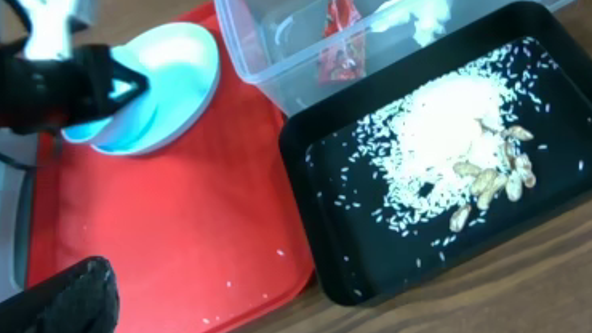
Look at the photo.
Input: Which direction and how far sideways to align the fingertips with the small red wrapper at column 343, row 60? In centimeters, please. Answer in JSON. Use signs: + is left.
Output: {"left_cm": 2.2}
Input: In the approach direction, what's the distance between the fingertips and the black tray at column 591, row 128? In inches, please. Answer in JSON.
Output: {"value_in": 11.8}
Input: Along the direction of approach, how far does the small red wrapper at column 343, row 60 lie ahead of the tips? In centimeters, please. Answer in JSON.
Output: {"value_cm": 35.7}
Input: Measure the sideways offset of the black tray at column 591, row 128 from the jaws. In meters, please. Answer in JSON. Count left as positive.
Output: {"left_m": -0.181}
